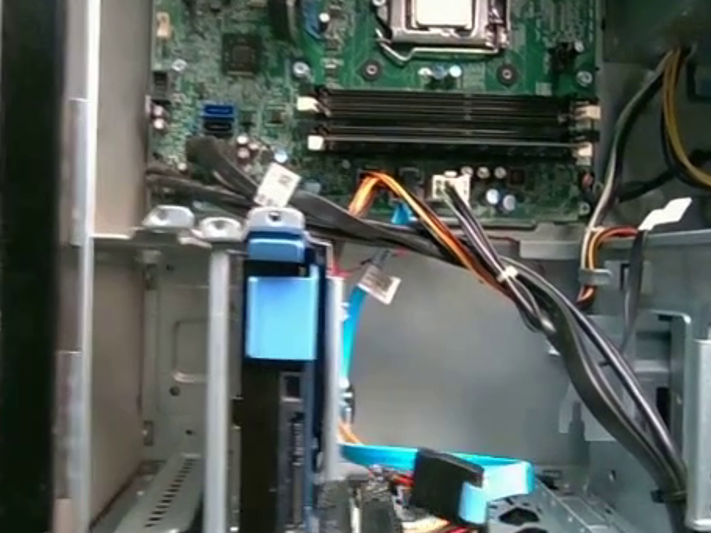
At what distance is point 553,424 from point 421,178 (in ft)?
0.538

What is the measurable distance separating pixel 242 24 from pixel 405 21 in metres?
0.089

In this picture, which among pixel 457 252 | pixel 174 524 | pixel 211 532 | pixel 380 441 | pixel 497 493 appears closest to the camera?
pixel 497 493

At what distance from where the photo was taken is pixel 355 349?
35.8cm

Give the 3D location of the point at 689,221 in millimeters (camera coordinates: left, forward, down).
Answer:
(-144, 274, -20)

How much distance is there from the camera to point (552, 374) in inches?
14.40

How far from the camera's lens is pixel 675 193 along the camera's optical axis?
36.1 centimetres

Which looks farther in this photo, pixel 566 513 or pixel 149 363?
pixel 149 363

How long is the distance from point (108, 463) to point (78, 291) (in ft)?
0.398

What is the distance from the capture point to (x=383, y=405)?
0.359 metres

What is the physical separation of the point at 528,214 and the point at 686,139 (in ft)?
0.348

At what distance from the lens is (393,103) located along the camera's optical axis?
13.13 inches

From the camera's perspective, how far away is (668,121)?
0.328 m

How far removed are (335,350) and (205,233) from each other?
0.190 ft

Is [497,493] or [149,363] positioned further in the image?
[149,363]

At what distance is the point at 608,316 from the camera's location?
12.05 inches

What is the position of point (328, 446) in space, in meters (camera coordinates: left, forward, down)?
(0.009, 0.207, 0.060)

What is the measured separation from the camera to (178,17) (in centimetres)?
33.0

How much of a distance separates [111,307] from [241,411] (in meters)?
0.118

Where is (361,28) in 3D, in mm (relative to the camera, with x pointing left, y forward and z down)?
(-3, 339, -130)

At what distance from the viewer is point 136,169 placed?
1.014ft

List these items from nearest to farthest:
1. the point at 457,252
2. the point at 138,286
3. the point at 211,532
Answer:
the point at 211,532
the point at 457,252
the point at 138,286
